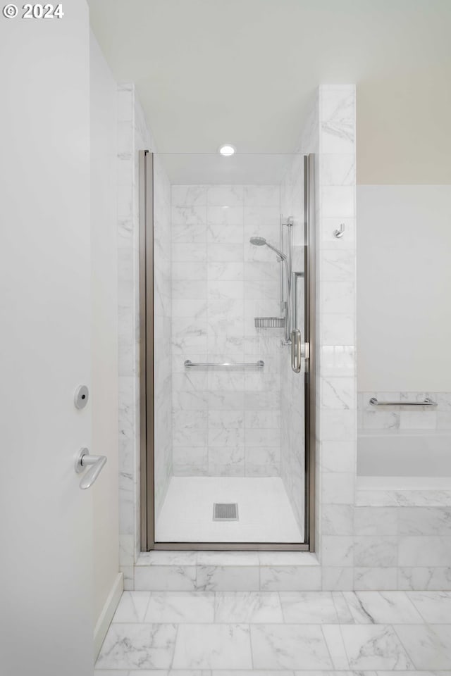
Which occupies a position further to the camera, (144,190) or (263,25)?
(144,190)

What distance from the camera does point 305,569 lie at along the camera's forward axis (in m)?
1.85

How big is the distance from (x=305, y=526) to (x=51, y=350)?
1673 millimetres

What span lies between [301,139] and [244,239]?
773 mm

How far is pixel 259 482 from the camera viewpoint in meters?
2.11

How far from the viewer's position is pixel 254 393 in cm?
208

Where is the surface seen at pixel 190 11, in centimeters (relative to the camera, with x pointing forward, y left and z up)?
(140, 13, 122)

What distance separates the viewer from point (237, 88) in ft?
6.00

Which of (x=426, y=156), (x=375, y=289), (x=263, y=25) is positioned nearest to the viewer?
(x=263, y=25)

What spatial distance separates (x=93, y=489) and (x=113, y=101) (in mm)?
1711

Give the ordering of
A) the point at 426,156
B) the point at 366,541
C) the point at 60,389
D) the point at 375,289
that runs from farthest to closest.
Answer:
the point at 375,289
the point at 426,156
the point at 366,541
the point at 60,389

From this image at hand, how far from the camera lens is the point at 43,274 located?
0.83 metres

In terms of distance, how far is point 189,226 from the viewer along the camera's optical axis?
6.66 ft

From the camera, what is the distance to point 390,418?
3.16m

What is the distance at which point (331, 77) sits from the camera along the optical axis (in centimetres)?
178

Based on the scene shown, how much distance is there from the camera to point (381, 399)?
3156 mm

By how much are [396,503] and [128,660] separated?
4.46 ft

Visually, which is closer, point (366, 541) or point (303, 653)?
point (303, 653)

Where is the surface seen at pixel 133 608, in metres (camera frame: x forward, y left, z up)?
(1.72, 0.42, -1.24)

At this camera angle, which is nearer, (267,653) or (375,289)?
(267,653)

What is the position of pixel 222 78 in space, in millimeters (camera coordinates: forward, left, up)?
(1759, 15, 1216)

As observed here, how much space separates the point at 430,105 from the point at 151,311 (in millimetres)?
1859

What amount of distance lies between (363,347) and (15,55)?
2932 millimetres
